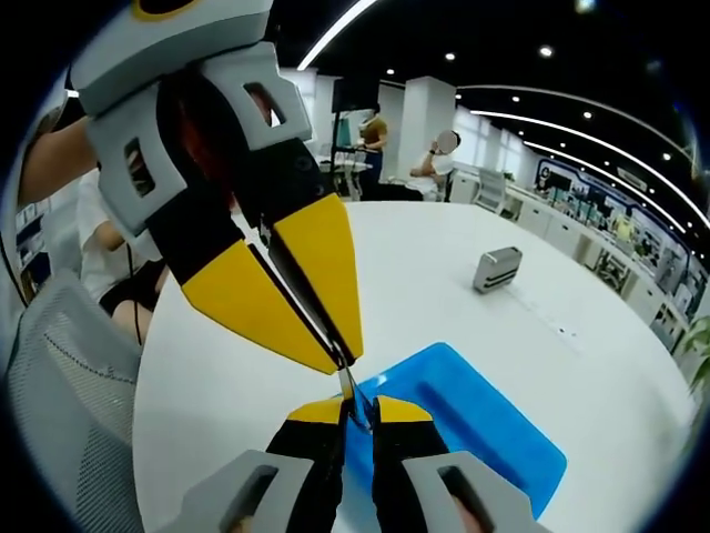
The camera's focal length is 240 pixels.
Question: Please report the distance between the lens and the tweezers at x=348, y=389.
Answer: The camera sees the tweezers at x=348, y=389 at a depth of 92mm.

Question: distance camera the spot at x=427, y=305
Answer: The camera sees the spot at x=427, y=305 at a depth of 319mm.

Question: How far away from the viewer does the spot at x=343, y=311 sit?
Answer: Seen from the camera, the spot at x=343, y=311 lies at a depth of 67mm.

